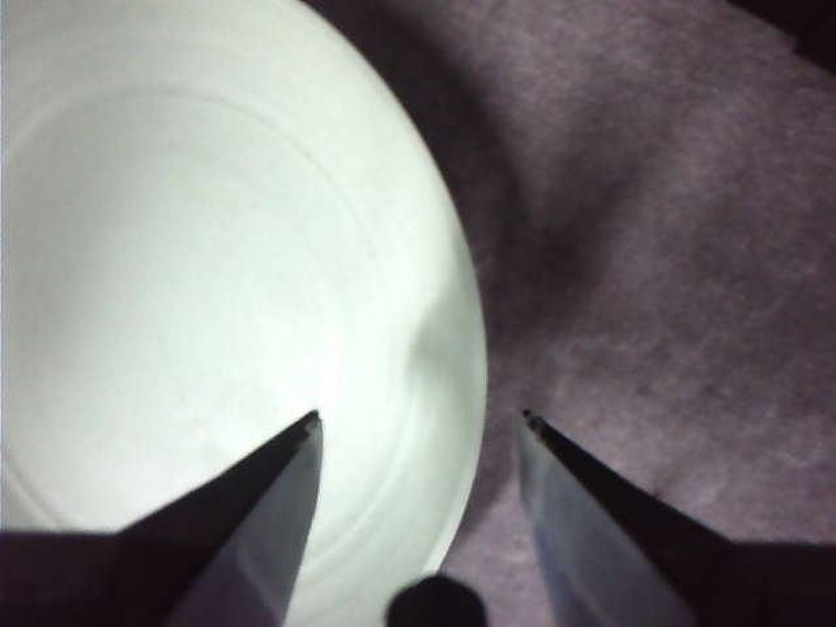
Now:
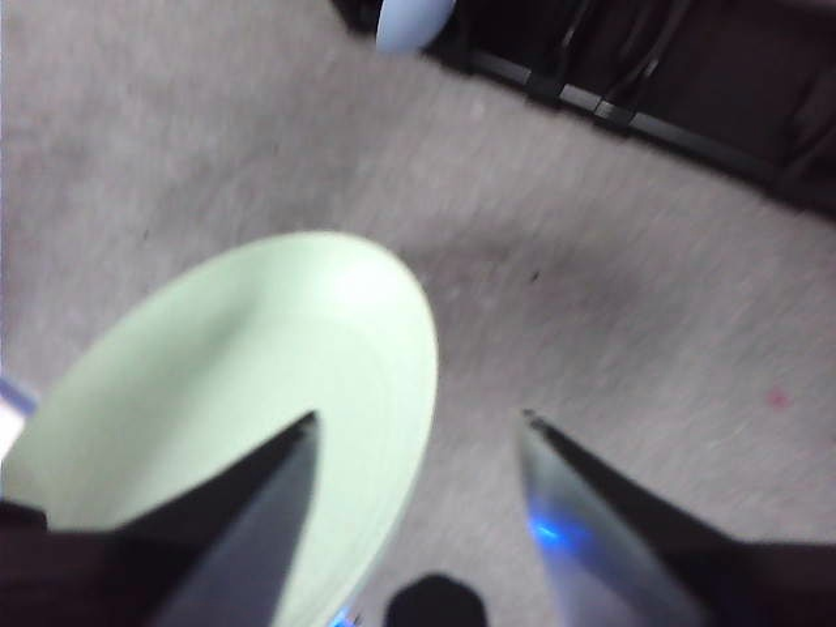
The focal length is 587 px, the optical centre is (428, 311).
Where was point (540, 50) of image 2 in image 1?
out of view
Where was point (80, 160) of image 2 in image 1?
out of view
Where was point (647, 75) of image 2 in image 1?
out of view
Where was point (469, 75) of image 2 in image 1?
out of view
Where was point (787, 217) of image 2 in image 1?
out of view
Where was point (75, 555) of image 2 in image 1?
on the gripper
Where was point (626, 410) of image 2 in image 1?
out of view
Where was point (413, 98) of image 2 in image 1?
out of view
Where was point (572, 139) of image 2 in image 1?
out of view
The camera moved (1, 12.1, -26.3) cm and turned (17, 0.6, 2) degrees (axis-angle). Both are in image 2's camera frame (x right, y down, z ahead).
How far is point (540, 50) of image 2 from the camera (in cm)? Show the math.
Match in image 1: out of view, so can't triangulate
Estimated depth: about 39.1 cm
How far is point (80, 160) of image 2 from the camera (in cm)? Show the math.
Match in image 1: out of view, so can't triangulate
Estimated depth: about 48.1 cm
